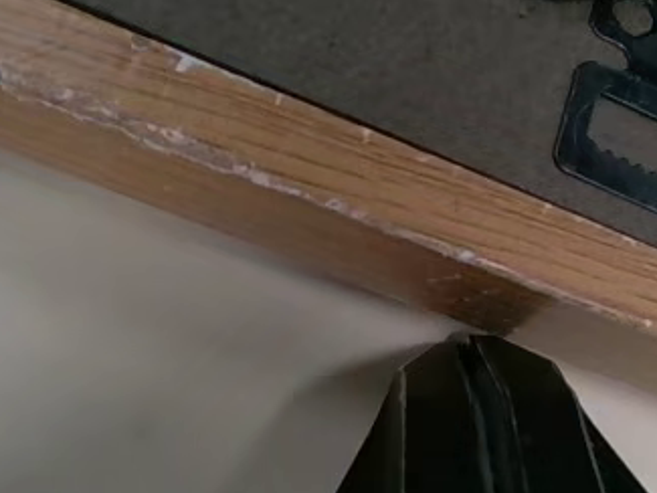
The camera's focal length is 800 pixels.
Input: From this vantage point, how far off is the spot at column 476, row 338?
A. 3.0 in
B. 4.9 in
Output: A. 3.0 in
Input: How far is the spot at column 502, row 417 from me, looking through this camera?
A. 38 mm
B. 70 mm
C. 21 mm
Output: B. 70 mm
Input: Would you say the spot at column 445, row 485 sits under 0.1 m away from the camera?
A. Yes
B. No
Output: A. Yes
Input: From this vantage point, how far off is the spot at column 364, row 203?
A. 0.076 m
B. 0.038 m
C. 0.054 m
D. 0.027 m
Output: A. 0.076 m
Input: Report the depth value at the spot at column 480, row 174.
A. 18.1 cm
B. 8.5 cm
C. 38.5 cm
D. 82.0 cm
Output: B. 8.5 cm
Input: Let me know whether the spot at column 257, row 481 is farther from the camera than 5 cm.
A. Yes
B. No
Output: A. Yes
